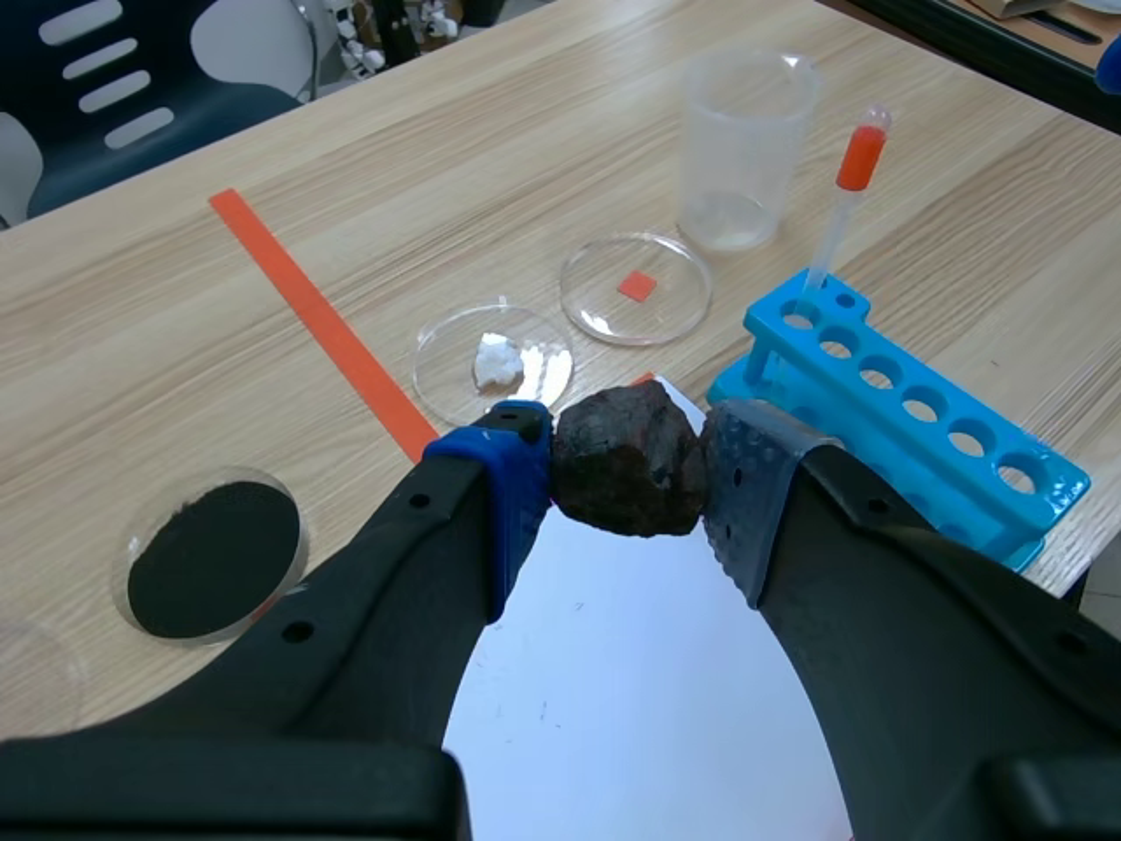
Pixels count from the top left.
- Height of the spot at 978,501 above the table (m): 0.067
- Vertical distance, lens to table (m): 0.305
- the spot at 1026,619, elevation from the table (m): 0.229
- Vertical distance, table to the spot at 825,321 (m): 0.073
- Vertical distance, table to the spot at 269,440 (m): 0.000
